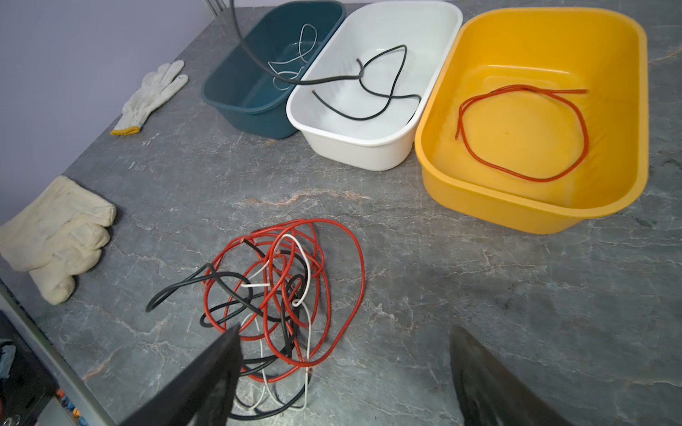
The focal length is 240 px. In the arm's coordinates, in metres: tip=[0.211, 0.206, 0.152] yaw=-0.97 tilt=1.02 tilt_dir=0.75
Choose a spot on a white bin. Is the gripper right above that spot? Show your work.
White bin: at (420, 24)
Going straight down, the gripper lands at: (380, 349)
Gap right in the image ≈ 0.096 m
Gap up in the image ≈ 0.381 m
Image right, in the arm's axes = (cos(yaw), sin(yaw)) = (cos(-0.97), sin(-0.97)) = (0.565, -0.825)
Image up, in the arm's axes = (-sin(yaw), cos(yaw)) = (0.825, 0.565)
Move = gap right * image right + gap up * image up = 0.096 * (0.565, -0.825) + 0.381 * (0.825, 0.565) = (0.369, 0.136) m
Goal = tip + move = (0.211, 0.206) + (0.369, 0.136) = (0.580, 0.342) m
Distance to move = sqrt(0.369^2 + 0.136^2) = 0.393 m
Lined up (within 0.02 m)? 0.393 >= 0.02, so no
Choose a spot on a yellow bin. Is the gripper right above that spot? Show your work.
Yellow bin: at (548, 48)
Going straight down, the gripper lands at: (380, 349)
Gap right in the image ≈ 0.230 m
Gap up in the image ≈ 0.290 m
Image right, in the arm's axes = (cos(yaw), sin(yaw)) = (cos(-0.97), sin(-0.97)) = (0.565, -0.825)
Image up, in the arm's axes = (-sin(yaw), cos(yaw)) = (0.825, 0.565)
Move = gap right * image right + gap up * image up = 0.230 * (0.565, -0.825) + 0.290 * (0.825, 0.565) = (0.369, -0.026) m
Goal = tip + move = (0.211, 0.206) + (0.369, -0.026) = (0.580, 0.180) m
Distance to move = sqrt(0.369^2 + (-0.026)^2) = 0.370 m
Lined up (within 0.02 m)? 0.370 >= 0.02, so no
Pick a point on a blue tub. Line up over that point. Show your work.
Blue tub: at (238, 89)
Going straight down, the gripper lands at: (380, 349)
Gap right in the image ≈ -0.207 m
Gap up in the image ≈ 0.364 m
Image right, in the arm's axes = (cos(yaw), sin(yaw)) = (cos(-0.97), sin(-0.97)) = (0.565, -0.825)
Image up, in the arm's axes = (-sin(yaw), cos(yaw)) = (0.825, 0.565)
Move = gap right * image right + gap up * image up = -0.207 * (0.565, -0.825) + 0.364 * (0.825, 0.565) = (0.183, 0.376) m
Goal = tip + move = (0.211, 0.206) + (0.183, 0.376) = (0.394, 0.582) m
Distance to move = sqrt(0.183^2 + 0.376^2) = 0.418 m
Lined up to begin with (within 0.02 m)? 0.418 >= 0.02, so no
